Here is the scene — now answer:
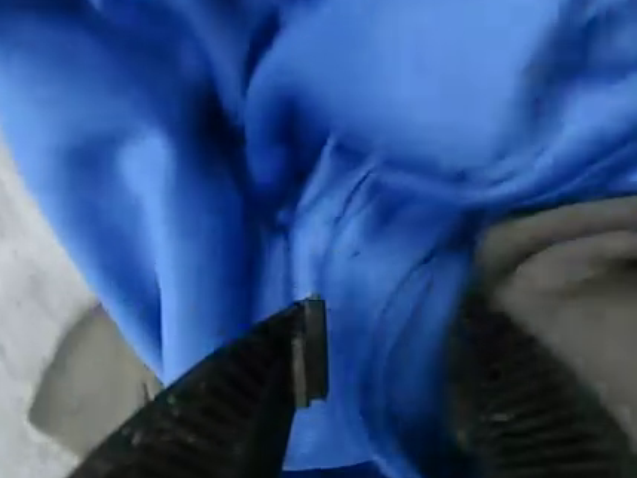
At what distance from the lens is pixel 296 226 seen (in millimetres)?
150

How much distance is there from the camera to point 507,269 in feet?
0.443

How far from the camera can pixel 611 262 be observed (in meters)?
0.130

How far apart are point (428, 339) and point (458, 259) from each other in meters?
0.018

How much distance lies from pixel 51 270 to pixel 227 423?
0.107m

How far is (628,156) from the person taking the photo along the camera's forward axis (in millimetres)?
126

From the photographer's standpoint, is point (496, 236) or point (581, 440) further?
point (496, 236)

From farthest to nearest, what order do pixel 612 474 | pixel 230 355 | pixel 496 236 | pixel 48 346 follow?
pixel 48 346 → pixel 496 236 → pixel 230 355 → pixel 612 474

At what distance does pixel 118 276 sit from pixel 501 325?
0.078 m

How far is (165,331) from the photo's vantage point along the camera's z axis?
144 millimetres

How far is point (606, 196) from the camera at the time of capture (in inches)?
5.12

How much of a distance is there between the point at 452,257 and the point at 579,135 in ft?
0.114

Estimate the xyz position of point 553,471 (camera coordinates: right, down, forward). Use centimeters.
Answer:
(3.0, 2.9, 8.6)

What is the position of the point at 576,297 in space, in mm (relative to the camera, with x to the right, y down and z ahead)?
(50, 11, 130)

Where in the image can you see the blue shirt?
[383,82]

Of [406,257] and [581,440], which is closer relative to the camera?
[581,440]

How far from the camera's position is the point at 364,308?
5.62 inches

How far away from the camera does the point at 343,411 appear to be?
0.150 m
